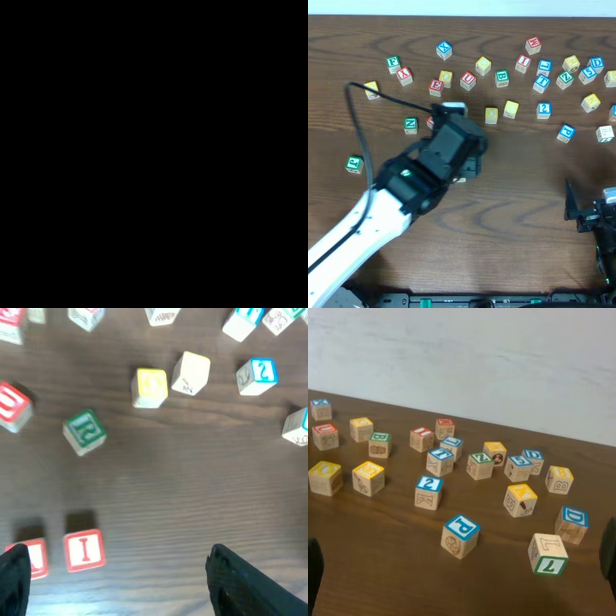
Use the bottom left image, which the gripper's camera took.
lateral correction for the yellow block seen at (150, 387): 0.035 metres to the right.
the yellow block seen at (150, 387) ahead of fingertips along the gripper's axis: 0.212 metres.
